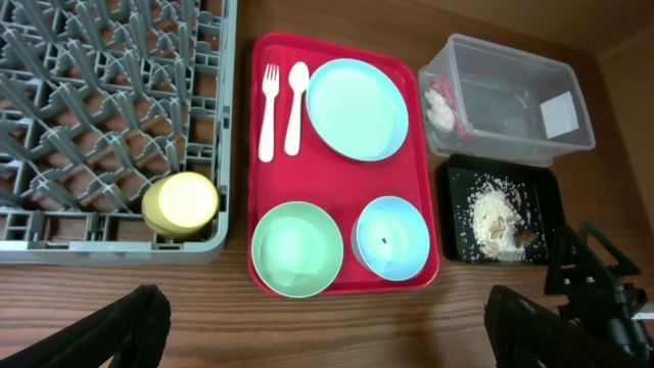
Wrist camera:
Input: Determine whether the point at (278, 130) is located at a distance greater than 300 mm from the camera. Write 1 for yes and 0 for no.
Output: 1
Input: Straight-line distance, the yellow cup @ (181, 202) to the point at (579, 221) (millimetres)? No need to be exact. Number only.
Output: 765
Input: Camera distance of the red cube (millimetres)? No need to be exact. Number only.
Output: Can't see any red cube.
